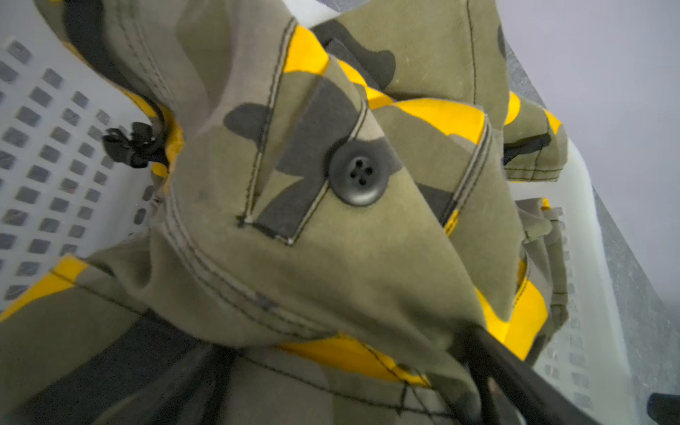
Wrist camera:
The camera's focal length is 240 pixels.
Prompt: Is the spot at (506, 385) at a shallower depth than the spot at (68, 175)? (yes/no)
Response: yes

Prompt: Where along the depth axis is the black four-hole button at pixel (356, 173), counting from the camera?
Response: 7.2 centimeters

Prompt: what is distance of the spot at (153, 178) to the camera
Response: 17.1 centimeters

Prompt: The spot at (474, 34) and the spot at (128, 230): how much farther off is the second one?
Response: 3.9 centimeters

